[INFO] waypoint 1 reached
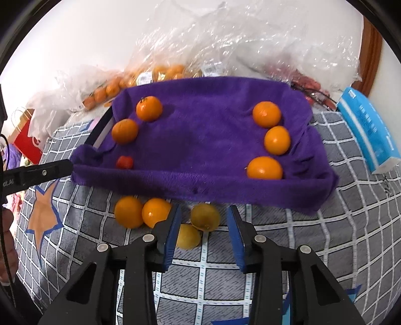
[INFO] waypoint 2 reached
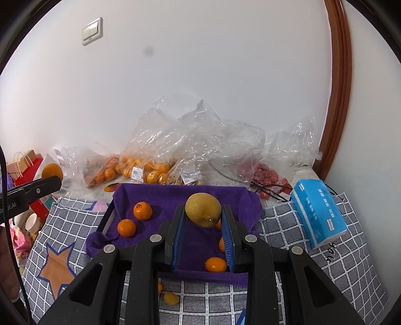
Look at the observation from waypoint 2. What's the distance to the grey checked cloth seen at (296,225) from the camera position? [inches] 10.9 inches.
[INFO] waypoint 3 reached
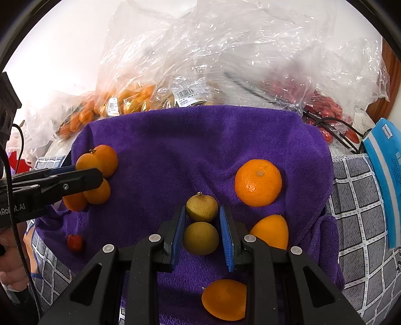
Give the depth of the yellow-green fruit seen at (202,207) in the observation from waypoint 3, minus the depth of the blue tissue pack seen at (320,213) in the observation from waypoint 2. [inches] -4.9 inches.
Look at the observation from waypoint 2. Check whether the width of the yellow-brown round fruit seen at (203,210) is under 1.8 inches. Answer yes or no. Yes.
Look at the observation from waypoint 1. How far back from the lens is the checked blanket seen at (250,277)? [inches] 4.3 inches.
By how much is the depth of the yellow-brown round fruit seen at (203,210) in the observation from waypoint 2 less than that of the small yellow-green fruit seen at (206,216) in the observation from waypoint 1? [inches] 0.9 inches.
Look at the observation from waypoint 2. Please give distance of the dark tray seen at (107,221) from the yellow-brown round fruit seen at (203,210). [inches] 12.2 inches.
